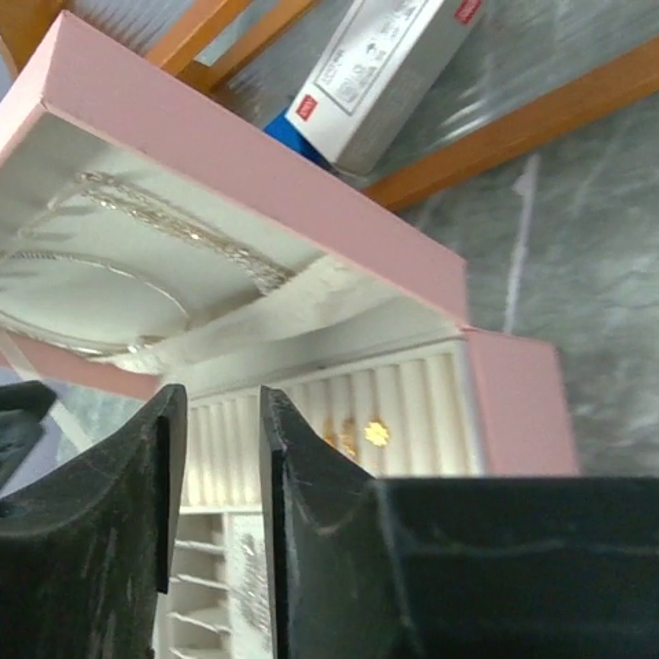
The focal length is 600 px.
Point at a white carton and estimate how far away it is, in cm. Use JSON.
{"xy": [387, 62], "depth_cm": 30.4}
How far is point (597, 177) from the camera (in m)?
0.27
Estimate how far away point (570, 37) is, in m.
0.28
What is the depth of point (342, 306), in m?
0.24
